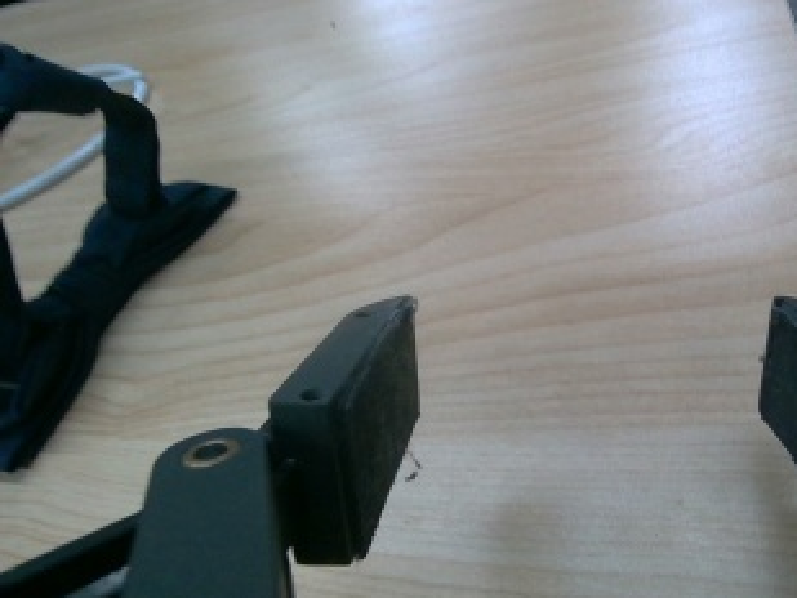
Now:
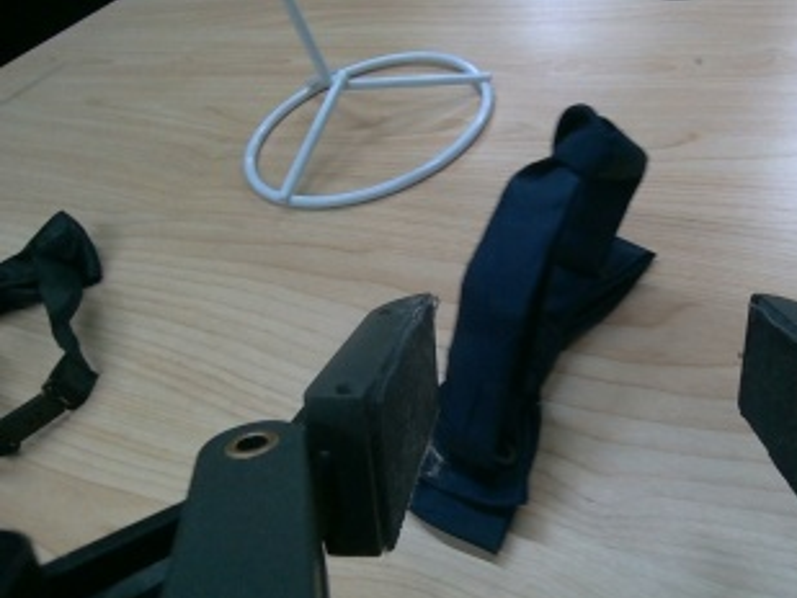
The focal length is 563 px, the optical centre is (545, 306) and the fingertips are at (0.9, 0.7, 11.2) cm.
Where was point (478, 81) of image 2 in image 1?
[133, 80]
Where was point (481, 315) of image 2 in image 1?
out of view
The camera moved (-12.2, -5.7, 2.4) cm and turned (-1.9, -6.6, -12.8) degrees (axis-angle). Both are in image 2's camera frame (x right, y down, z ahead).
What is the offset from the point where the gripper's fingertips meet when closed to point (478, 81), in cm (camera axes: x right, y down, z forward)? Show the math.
Match in image 1: (133, 80)
Lens distortion: small
Corrected for the turn = (133, 80) rotated by (1.9, 6.6, 12.8) degrees = (277, 0)
Shift in x = 277 - 478 = -201 px
Pixels from centre = 277 - 545 = -268 px
Depth = (focal length * move right - pixels from centre * move ahead) / shift = (563 * (-12.2) - (-268) * 2.4) / (-201) = (-6868.6 - (-643.2)) / (-201) = -6225.4 / (-201) = 31.0 cm
Right of the camera = (x - centre x) * depth / focal length = (478 - 545) * 31.0 / 563 = -3.7 cm
Down from the camera = (y - centre y) * depth / focal length = (81 - 306) * 31.0 / 563 = -12.4 cm
Offset = (right, down, depth) - fingertips = (-3.7, -12.4, 31.0) - (0.9, 0.7, 11.2) = (-4.6, -13.1, 19.8) cm
Is that point where the fingertips would close? no
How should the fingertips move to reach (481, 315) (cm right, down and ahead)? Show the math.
Match in image 1: out of view, so can't triangulate
Estimated depth ~ 13.6 cm
Right of the camera = (x - centre x) * depth / focal length = (481 - 545) * 13.6 / 563 = -1.5 cm
Down from the camera = (y - centre y) * depth / focal length = (315 - 306) * 13.6 / 563 = 0.2 cm
Offset = (right, down, depth) - fingertips = (-1.5, 0.2, 13.6) - (0.9, 0.7, 11.2) = (-2.4, -0.5, 2.4) cm
Is that point where the fingertips would close? no
